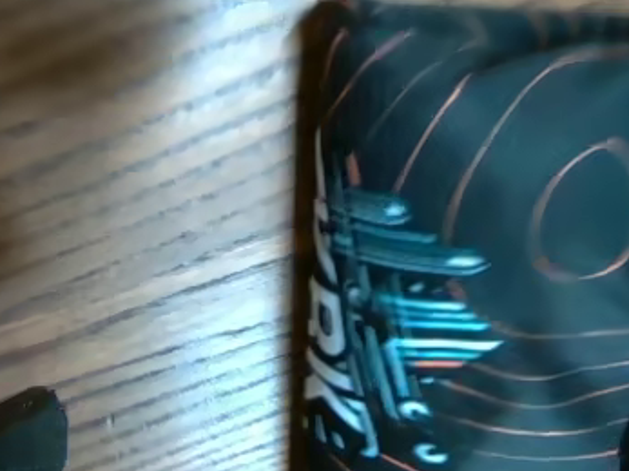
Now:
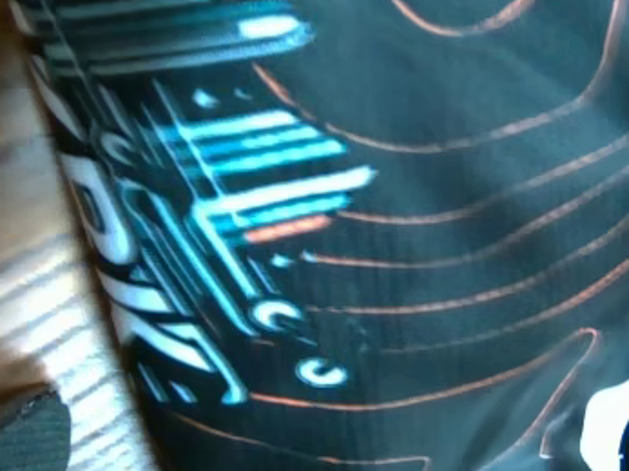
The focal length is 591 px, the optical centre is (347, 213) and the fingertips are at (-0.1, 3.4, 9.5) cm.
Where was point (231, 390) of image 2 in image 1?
[368, 447]
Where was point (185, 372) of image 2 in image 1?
[344, 428]
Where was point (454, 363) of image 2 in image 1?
out of view
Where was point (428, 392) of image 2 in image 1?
out of view
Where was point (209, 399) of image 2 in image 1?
[352, 449]
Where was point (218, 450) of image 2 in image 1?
out of view
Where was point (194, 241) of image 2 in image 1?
[383, 357]
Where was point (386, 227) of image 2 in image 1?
[497, 377]
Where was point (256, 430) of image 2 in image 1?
out of view
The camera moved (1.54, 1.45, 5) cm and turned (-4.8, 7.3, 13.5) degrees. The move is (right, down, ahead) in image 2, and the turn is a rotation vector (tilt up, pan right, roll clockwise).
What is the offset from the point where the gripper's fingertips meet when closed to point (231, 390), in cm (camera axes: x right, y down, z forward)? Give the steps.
In image 1: (368, 447)
Lens distortion: small
With the camera's turn undone = (368, 447) rotated by (4.8, -7.3, -13.5) degrees = (341, 389)
Shift in x = 341 − 231 = 110 px
Pixels from centre = 341 − 347 = -6 px
Depth = (focal length × move right − pixels from centre × move ahead) / shift = (591 × 1.54 − (-6) × 5) / 110 = (910.14 − (-30)) / 110 = 940.14 / 110 = 8.5 cm
Right of the camera = (x − centre x) × depth / focal length = (231 − 347) × 8.5 / 591 = -1.7 cm
Down from the camera = (y − centre y) × depth / focal length = (390 − 213) × 8.5 / 591 = 2.5 cm
Offset = (right, down, depth) − fingertips = (-1.7, 2.5, 8.5) − (-0.1, 3.4, 9.5) = (-1.6, -0.9, -1.0) cm
Between the fingers? maybe
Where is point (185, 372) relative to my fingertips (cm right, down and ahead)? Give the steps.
In image 1: (344, 428)
Lens distortion: small
With the camera's turn undone = (344, 428) rotated by (4.8, -7.3, -13.5) degrees = (314, 378)
Shift in x = 314 − 185 = 129 px
Pixels from centre = 314 − 347 = -33 px
Depth = (focal length × move right − pixels from centre × move ahead) / shift = (591 × 1.54 − (-33) × 5) / 129 = (910.14 − (-165)) / 129 = 1075.14 / 129 = 8.3 cm
Right of the camera = (x − centre x) × depth / focal length = (185 − 347) × 8.3 / 591 = -2.3 cm
Down from the camera = (y − centre y) × depth / focal length = (372 − 213) × 8.3 / 591 = 2.2 cm
Offset = (right, down, depth) − fingertips = (-2.3, 2.2, 8.3) − (-0.1, 3.4, 9.5) = (-2.2, -1.2, -1.2) cm
Between the fingers? maybe
